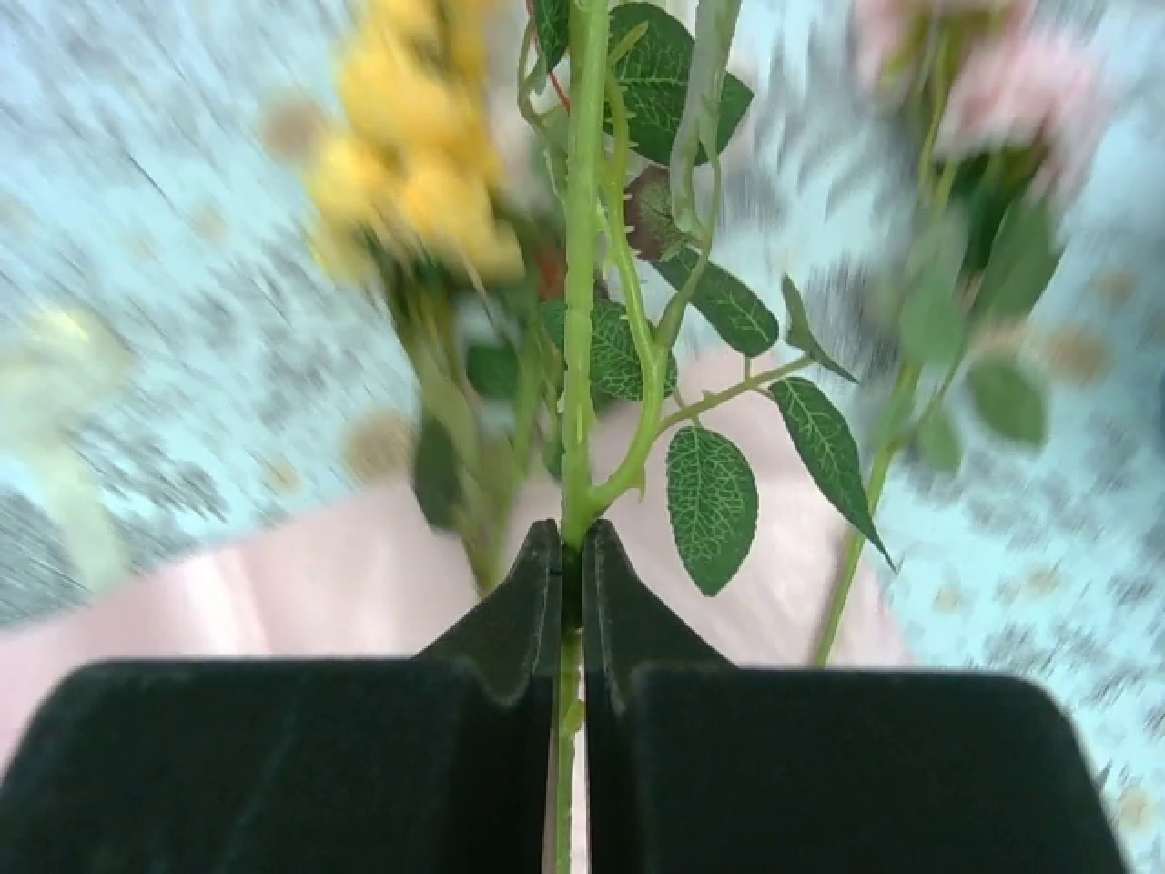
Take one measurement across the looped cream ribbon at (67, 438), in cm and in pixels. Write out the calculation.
Real size: about 12.2 cm
Opposite edges: (67, 308), (67, 550)
Apparent size = 550 - 308 = 242 px
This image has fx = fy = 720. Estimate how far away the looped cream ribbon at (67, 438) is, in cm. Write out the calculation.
Depth = focal length * real size / apparent size = 720 * 12.2 / 242 = 36.3 cm
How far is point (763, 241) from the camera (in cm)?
34.0
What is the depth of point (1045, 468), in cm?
31.3
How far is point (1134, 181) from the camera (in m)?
0.327
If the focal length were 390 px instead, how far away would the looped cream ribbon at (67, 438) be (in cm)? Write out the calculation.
Depth = focal length * real size / apparent size = 390 * 12.2 / 242 = 19.7 cm
